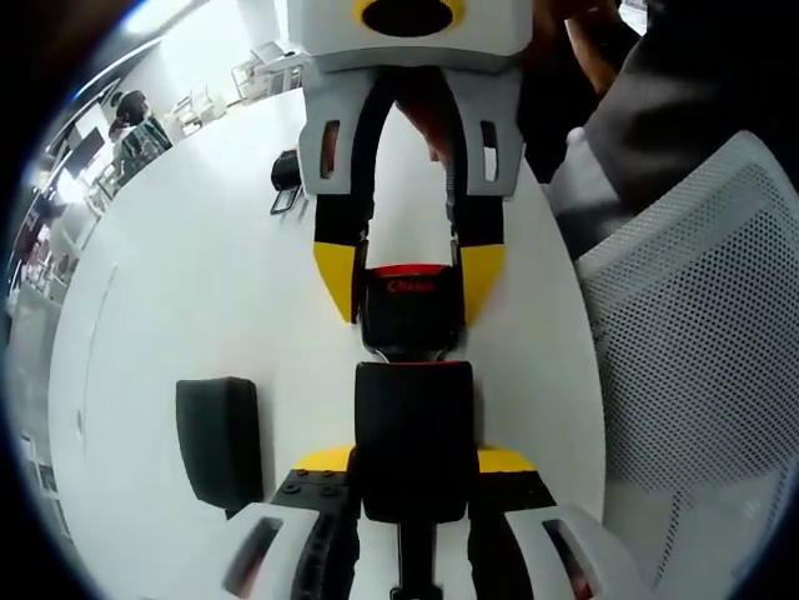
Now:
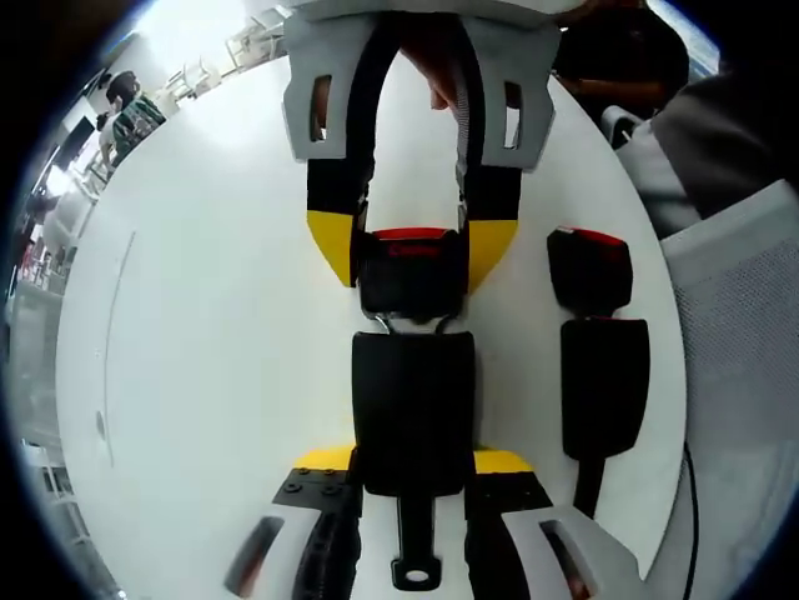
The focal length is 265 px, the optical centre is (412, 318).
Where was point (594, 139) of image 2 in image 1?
hidden
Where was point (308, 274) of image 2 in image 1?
[197, 311]
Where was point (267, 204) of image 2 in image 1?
[189, 252]
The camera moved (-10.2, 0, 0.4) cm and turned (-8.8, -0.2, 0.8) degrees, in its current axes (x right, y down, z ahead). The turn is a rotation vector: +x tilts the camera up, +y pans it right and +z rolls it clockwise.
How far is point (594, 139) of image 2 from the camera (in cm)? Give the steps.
Match in image 1: hidden, so can't triangulate
Depth ≈ 17.7 cm
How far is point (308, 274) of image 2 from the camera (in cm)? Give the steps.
Match in image 1: (197, 311)
Lens distortion: too large to triangulate
Depth ≈ 14.7 cm
